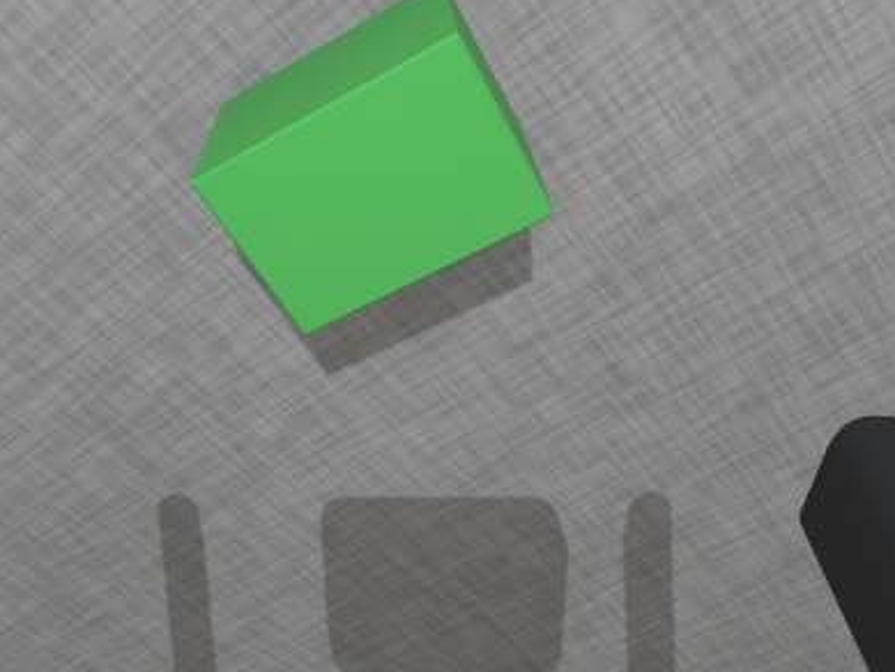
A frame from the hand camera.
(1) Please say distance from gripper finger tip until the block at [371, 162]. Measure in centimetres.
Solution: 7.3 cm
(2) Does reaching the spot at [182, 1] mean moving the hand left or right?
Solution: left
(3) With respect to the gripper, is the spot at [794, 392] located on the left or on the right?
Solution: right
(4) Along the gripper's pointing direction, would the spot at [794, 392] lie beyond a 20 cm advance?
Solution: nope
